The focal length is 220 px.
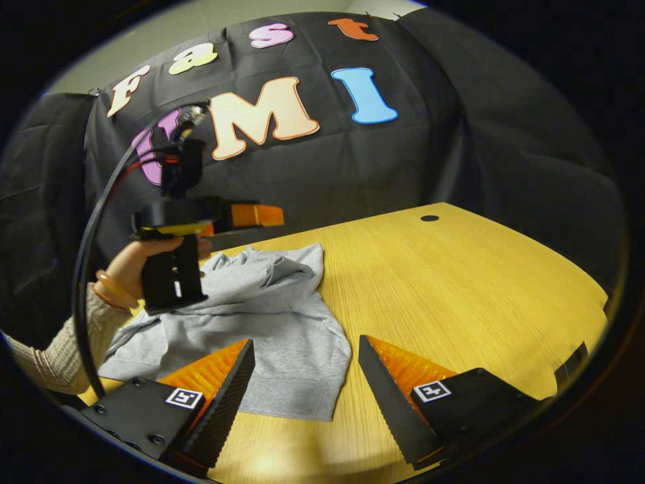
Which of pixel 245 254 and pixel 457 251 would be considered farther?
pixel 245 254

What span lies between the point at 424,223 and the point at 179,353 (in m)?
0.627

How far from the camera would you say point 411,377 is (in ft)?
0.267

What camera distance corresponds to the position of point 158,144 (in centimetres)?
56.4

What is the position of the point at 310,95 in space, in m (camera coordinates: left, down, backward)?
(0.025, -0.567, -0.569)

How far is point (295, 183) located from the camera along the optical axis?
2.218 feet

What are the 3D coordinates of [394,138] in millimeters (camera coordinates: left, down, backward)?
(-253, -403, -632)

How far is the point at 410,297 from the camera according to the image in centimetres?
28.1

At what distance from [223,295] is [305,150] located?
1.787 feet

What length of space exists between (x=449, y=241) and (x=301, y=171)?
0.495 metres

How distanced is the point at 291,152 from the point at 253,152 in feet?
0.411

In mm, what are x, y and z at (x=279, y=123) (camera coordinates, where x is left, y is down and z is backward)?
(130, -444, -598)

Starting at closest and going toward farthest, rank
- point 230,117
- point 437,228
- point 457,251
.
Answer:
1. point 457,251
2. point 437,228
3. point 230,117

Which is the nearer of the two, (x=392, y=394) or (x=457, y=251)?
(x=392, y=394)

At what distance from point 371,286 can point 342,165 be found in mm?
490

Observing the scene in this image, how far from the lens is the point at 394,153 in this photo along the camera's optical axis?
0.651 m

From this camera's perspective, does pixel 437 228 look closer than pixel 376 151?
Yes

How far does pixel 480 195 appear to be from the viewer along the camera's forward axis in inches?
28.13

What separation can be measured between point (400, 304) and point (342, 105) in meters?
0.692

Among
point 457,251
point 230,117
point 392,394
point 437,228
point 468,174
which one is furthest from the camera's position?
point 468,174

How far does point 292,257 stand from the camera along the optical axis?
502 mm

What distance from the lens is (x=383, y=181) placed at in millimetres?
687

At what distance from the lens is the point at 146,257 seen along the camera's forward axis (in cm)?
17.0
